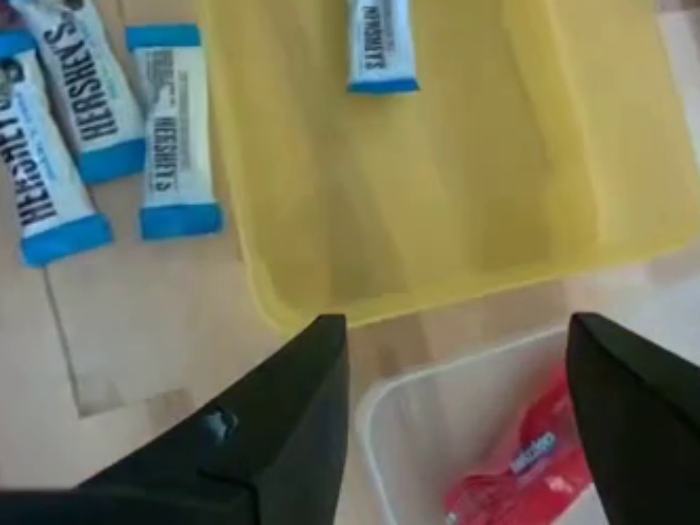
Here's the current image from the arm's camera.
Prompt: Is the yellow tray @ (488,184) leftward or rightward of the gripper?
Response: right

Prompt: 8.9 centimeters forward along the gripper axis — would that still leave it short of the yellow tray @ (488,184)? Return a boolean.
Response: true

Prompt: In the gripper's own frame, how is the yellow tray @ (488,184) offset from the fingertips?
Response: right by 2.6 centimeters, down by 3.7 centimeters, forward by 22.1 centimeters

